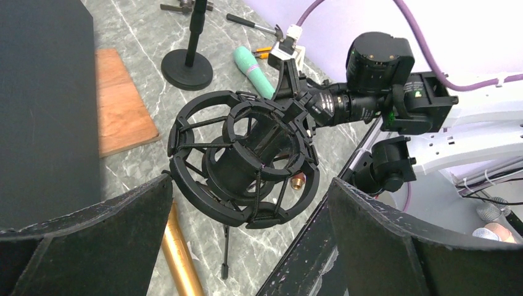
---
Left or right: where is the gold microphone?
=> left
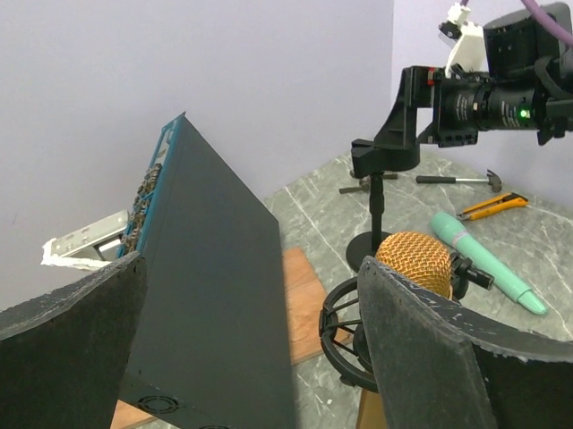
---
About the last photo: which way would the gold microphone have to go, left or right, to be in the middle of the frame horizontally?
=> left
